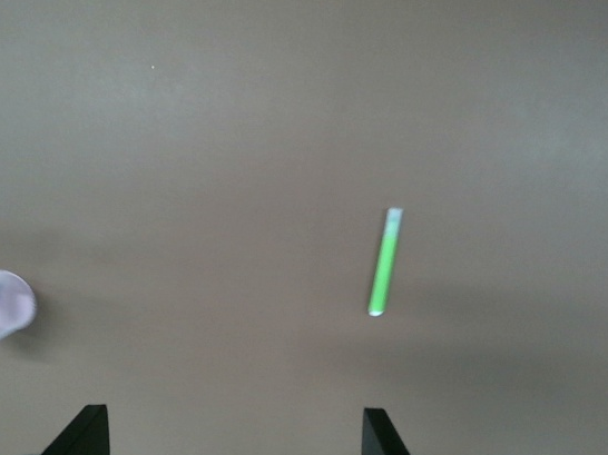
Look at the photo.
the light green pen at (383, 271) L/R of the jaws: right
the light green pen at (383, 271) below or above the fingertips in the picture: above
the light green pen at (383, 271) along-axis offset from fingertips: 14 in
